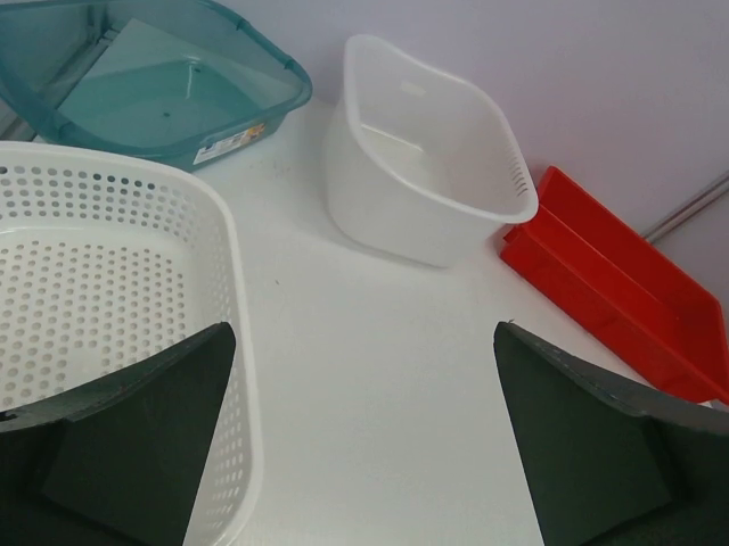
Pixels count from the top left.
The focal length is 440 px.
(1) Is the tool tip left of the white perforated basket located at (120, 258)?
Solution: no
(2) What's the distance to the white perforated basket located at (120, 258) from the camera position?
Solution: Looks like 0.46 m.
